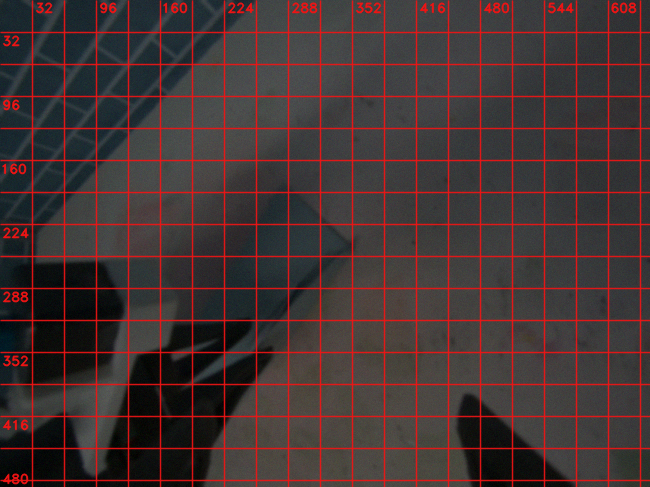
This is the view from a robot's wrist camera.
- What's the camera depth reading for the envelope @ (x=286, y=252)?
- About 10.8 inches.
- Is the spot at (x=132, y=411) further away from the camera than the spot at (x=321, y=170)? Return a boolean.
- False
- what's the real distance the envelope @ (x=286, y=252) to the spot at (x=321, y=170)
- About 3.3 inches.
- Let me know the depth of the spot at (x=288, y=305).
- About 10.3 inches.
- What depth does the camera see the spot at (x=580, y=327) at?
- About 6.0 inches.
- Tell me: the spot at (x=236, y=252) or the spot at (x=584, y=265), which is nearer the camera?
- The spot at (x=584, y=265).
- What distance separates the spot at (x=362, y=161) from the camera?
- About 9.7 inches.
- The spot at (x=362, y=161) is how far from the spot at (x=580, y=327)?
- About 7.3 inches.
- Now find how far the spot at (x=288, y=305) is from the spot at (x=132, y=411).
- About 5.5 inches.
